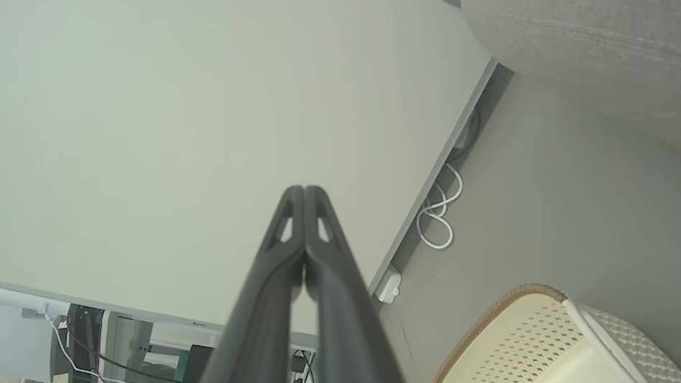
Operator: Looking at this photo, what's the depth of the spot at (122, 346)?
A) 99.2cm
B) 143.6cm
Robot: A)
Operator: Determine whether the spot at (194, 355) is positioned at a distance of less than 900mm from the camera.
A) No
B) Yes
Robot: A)
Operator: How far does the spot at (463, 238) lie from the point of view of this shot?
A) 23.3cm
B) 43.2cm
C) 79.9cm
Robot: C)
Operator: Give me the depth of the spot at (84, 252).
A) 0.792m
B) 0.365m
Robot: A)
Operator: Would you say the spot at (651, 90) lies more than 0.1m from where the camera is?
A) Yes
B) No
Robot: A)
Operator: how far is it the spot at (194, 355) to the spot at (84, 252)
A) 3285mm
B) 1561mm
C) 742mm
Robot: B)
